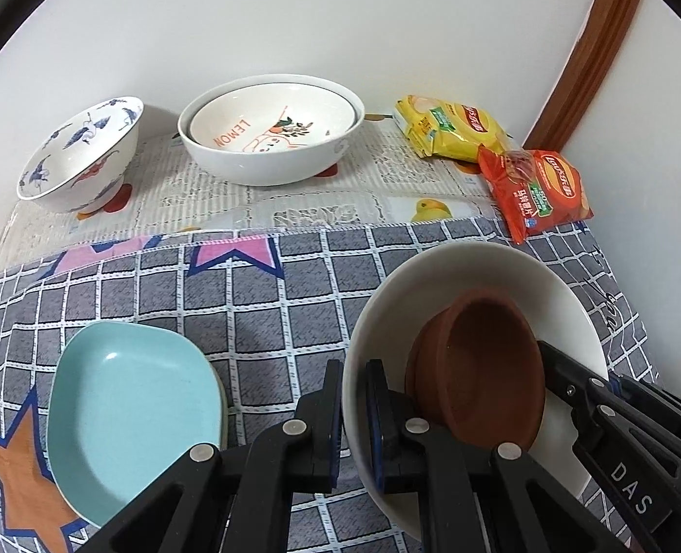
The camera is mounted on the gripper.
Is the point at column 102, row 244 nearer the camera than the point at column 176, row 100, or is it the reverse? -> the point at column 102, row 244
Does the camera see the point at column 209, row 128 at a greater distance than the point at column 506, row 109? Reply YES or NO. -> NO
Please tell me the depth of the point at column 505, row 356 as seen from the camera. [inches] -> 4.6 in
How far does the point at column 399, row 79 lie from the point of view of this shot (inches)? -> 14.6 in
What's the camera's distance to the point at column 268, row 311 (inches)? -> 8.8 in
